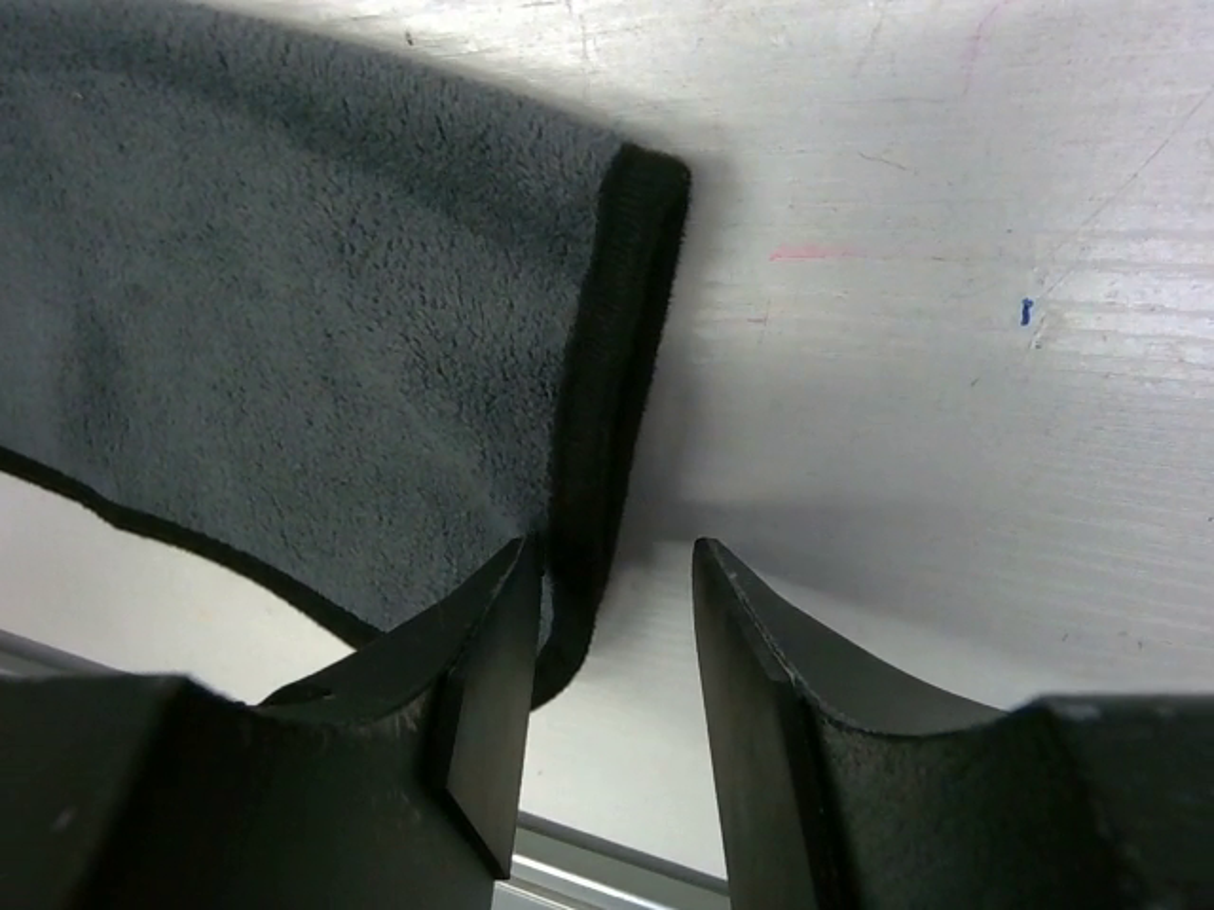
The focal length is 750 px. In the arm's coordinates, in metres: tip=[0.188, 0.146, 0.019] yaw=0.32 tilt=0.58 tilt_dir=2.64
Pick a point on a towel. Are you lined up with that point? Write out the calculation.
Towel: at (334, 292)
Spot straight below the gripper: (626, 542)
Gap right in the image ~ -0.063 m
Gap up in the image ~ 0.046 m
Image right, in the arm's axes = (cos(yaw), sin(yaw)) = (cos(0.32), sin(0.32)) = (0.949, 0.315)
Image up, in the arm's axes = (-sin(yaw), cos(yaw)) = (-0.315, 0.949)
Move = gap right * image right + gap up * image up = -0.063 * (0.949, 0.315) + 0.046 * (-0.315, 0.949) = (-0.074, 0.024) m
New position = tip + move = (0.188, 0.146) + (-0.074, 0.024) = (0.114, 0.170) m
Distance to move = sqrt((-0.074)**2 + 0.024**2) = 0.078 m
Lined up (within 0.02 m)? 0.078 >= 0.02, so no
